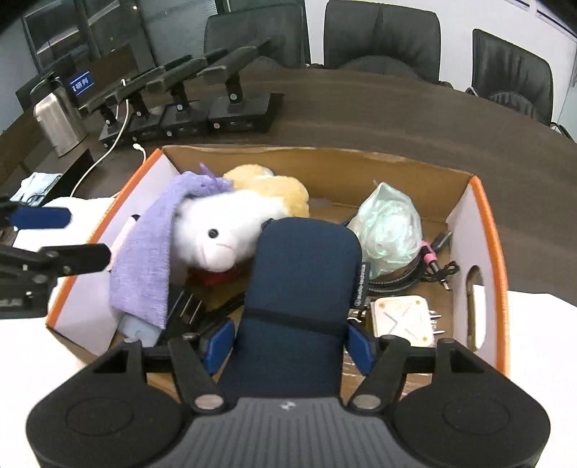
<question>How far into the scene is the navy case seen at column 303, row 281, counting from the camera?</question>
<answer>About 13.5 cm</answer>
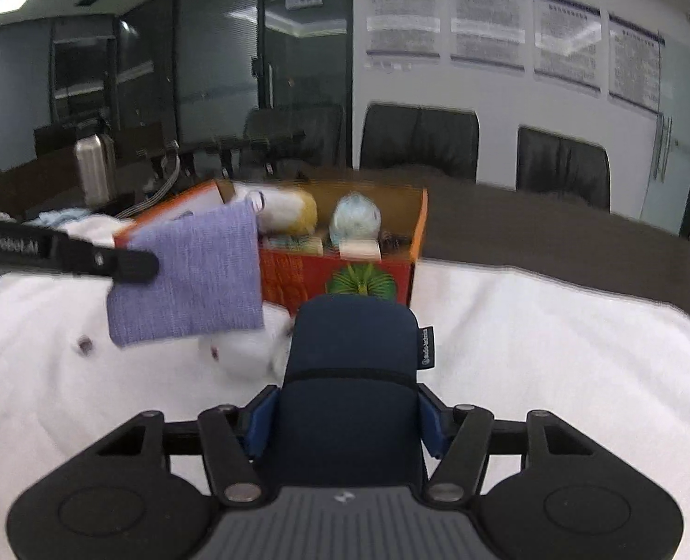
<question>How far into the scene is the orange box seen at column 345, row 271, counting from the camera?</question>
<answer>About 26.8 cm</answer>
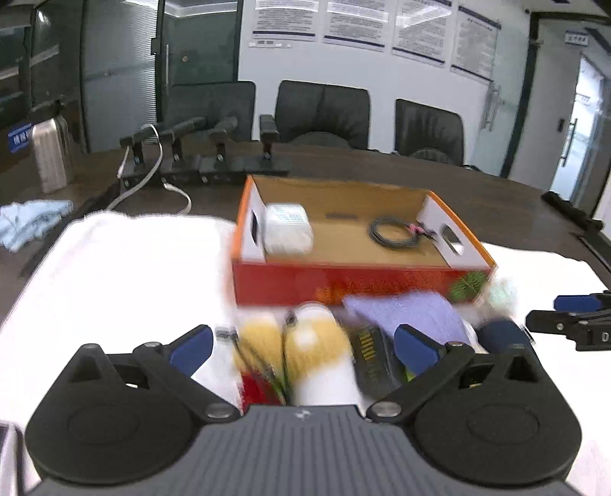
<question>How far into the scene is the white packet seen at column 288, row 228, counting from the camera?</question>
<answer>About 38.1 cm</answer>
